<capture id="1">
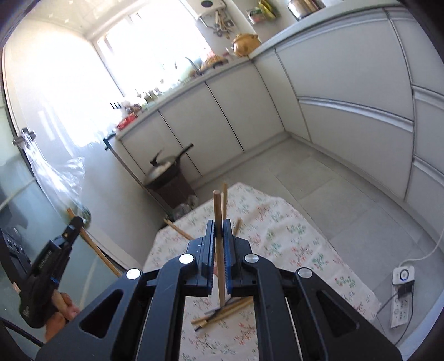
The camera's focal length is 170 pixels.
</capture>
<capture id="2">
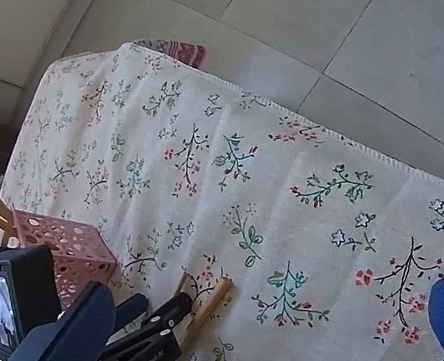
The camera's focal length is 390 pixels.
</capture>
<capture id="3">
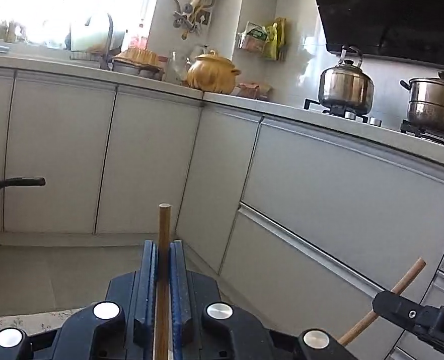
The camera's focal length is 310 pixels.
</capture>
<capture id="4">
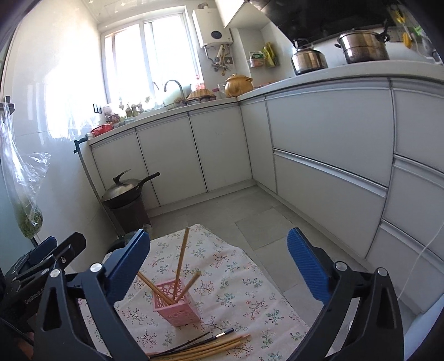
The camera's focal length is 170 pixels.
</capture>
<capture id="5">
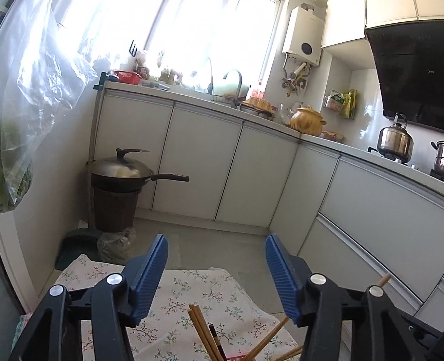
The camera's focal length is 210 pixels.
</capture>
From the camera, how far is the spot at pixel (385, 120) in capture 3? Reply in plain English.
I'd estimate 127.0 centimetres.
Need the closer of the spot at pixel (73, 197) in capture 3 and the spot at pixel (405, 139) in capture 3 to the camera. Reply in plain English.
The spot at pixel (405, 139) in capture 3.
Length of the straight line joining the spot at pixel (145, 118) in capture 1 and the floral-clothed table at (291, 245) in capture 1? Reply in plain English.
It comes to 125.4 centimetres.
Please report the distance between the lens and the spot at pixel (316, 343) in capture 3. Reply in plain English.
Looks like 6.8 centimetres.
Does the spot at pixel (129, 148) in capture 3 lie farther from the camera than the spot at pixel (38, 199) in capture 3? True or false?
True
